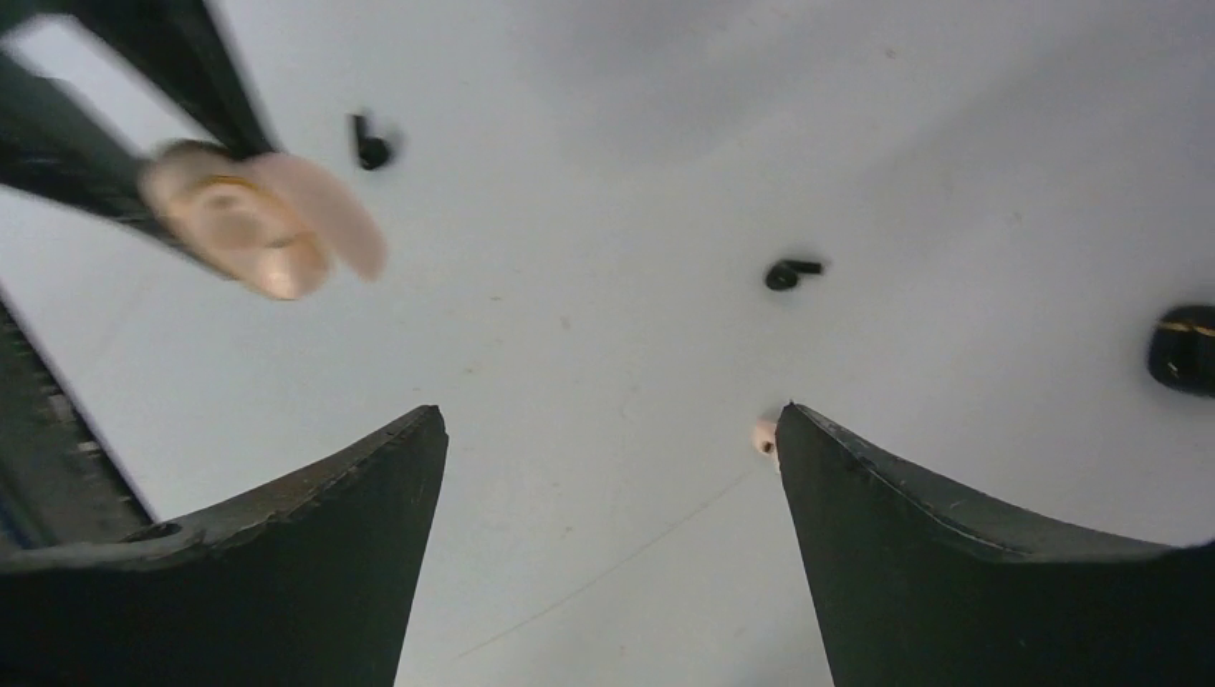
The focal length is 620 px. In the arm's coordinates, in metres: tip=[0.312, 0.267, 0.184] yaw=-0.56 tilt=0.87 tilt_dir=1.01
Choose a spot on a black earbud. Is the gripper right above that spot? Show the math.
Black earbud: at (783, 278)
Where the gripper would land: (612, 374)
Gap right in the image ≈ 0.084 m
Gap up in the image ≈ 0.048 m
Image right, in the arm's axes = (cos(yaw), sin(yaw)) = (cos(-0.56), sin(-0.56)) = (0.847, -0.531)
Image up, in the arm's axes = (-sin(yaw), cos(yaw)) = (0.531, 0.847)
Move = gap right × image right + gap up × image up = 0.084 × (0.847, -0.531) + 0.048 × (0.531, 0.847) = (0.097, -0.004) m
Target = tip + move = (0.312, 0.267) + (0.097, -0.004) = (0.409, 0.263) m
Length of the move = √(0.097² + (-0.004)²) = 0.097 m
Lined up (within 0.02 m)? 0.097 ≥ 0.02, so no
